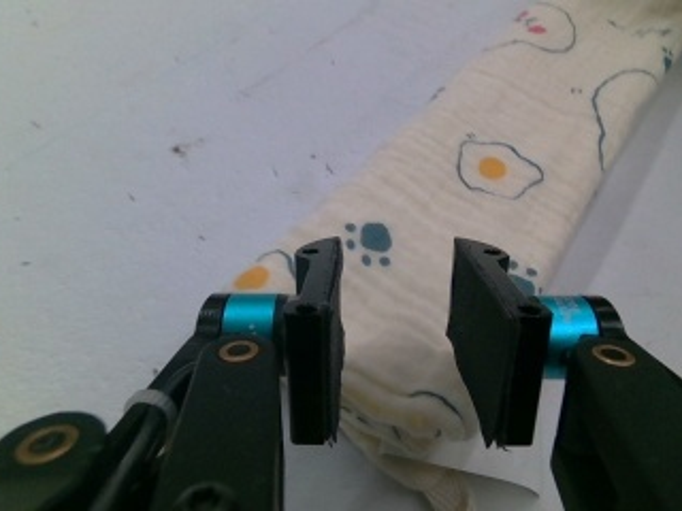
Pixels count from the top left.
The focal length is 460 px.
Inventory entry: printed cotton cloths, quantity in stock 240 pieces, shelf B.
Prompt: quick q: the surface at <116, 416> under 80 millimeters from the cam? Yes or no?
Response: no

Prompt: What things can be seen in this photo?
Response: A patterned cloth, a white surface and gripper jaws.

Prompt: Distance of the cloth at <476, 179> from the lens?
Response: That's 157 millimeters.

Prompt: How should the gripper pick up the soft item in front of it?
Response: Pinch it gently between the jaws.

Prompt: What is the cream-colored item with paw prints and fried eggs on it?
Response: It is a folded piece of cloth.

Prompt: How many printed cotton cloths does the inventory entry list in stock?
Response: The entry lists 240 pieces in stock.

